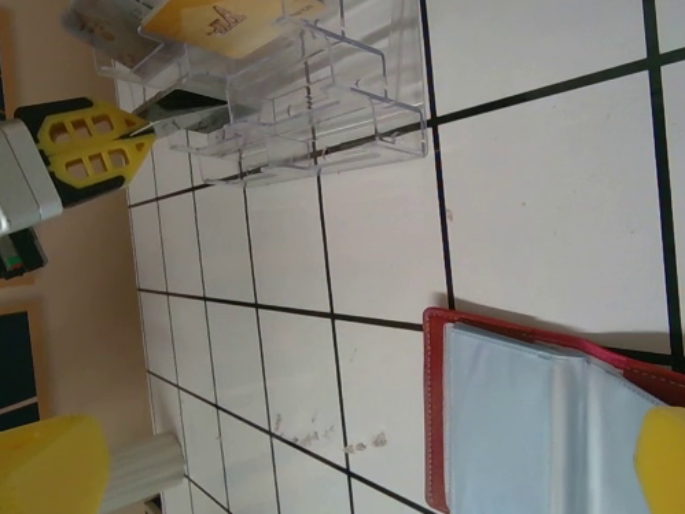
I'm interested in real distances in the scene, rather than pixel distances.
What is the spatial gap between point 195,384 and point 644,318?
17.66 inches

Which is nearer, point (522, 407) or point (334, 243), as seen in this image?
point (522, 407)

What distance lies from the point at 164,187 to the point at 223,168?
0.141m

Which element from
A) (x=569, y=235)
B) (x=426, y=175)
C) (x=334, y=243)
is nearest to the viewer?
(x=569, y=235)

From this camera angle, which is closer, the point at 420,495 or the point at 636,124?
the point at 636,124

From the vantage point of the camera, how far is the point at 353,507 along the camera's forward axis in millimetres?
345

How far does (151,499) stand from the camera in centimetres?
74.2

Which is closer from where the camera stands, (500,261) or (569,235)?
(569,235)

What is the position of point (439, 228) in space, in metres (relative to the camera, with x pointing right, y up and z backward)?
(0.047, 0.014, -0.258)

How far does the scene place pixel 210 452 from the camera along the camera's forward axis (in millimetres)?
533

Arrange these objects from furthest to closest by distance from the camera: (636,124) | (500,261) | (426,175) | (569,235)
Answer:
(426,175) > (500,261) > (569,235) > (636,124)

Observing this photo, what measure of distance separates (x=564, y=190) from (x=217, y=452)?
0.427 meters

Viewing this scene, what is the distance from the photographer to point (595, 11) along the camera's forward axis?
0.609 ft

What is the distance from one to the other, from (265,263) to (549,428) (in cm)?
24.2

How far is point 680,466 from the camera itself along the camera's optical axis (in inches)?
3.18

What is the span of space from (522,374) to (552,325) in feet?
0.076

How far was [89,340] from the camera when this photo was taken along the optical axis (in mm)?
699

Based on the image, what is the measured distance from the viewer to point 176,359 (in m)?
0.580

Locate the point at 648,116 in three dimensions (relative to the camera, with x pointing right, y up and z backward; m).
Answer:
(0.103, 0.047, -0.176)

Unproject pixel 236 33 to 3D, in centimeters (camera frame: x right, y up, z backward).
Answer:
(-5.2, 10.9, -26.3)

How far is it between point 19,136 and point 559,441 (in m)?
0.242

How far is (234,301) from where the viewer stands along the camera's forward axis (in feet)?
1.484

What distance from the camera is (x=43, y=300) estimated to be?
67.0cm
